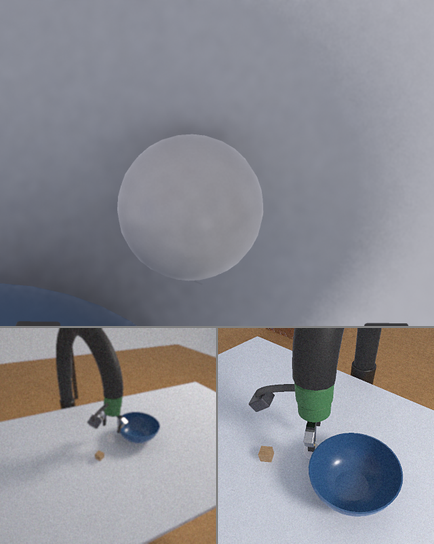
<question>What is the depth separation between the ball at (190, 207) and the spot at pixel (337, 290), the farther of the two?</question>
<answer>Depth difference is 0.068 m.</answer>
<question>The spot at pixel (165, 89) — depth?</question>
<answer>Depth: 0.162 m.</answer>
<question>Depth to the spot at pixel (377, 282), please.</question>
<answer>The camera is 0.203 m from the spot at pixel (377, 282).</answer>
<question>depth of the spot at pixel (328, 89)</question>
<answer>The spot at pixel (328, 89) sits about 0.162 m away.</answer>
